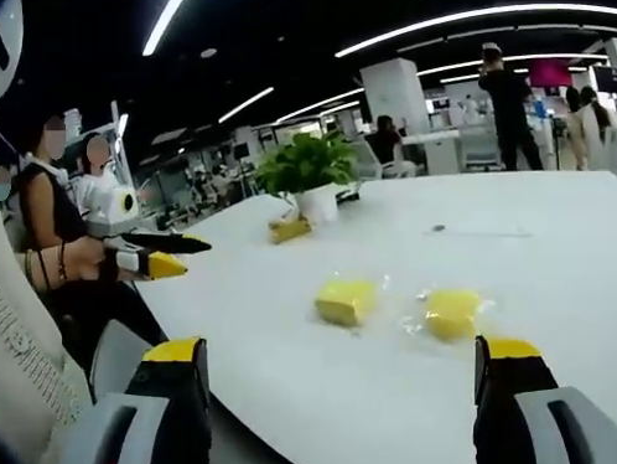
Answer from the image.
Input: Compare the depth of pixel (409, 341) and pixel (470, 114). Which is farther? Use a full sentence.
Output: Of pixel (409, 341) and pixel (470, 114), the one farther from the camera is pixel (470, 114).
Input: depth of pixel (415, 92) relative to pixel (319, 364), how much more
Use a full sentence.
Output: Relative to the camera, pixel (415, 92) is deeper than pixel (319, 364) by 169.3 in.
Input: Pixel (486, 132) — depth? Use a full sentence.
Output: From the viewpoint of this photo, pixel (486, 132) is 96.0 in away.
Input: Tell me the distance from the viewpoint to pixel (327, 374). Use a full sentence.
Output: Measured from the camera, pixel (327, 374) is 12.6 in away.
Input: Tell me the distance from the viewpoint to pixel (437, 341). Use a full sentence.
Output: From the viewpoint of this photo, pixel (437, 341) is 11.9 in away.
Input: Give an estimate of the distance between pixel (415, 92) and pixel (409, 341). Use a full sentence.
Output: Going straight from pixel (415, 92) to pixel (409, 341) covers 225.1 in.
